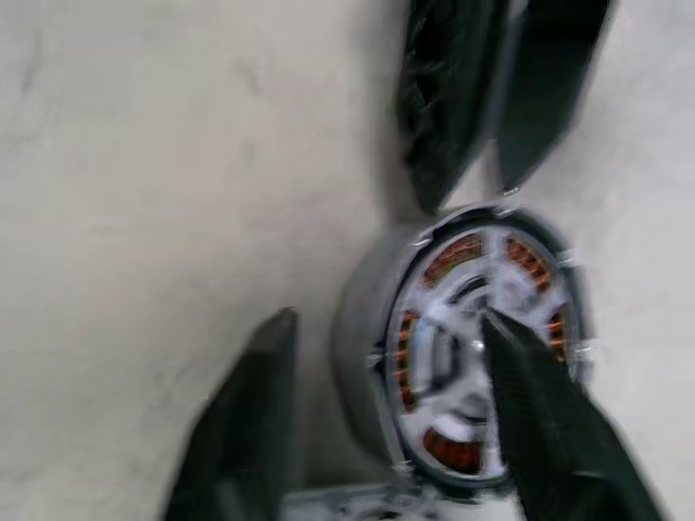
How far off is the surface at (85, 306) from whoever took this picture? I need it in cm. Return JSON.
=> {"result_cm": 10.0}
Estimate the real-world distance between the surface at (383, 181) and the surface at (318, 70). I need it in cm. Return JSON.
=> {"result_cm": 4.1}
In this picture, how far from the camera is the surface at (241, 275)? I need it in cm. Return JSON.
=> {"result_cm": 11.8}
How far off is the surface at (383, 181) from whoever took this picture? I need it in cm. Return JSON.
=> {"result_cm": 14.0}
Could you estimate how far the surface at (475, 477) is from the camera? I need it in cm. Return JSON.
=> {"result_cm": 11.0}
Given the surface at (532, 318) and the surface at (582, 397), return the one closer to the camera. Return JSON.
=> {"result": "surface at (582, 397)"}
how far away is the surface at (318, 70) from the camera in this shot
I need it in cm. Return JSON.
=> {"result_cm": 13.5}
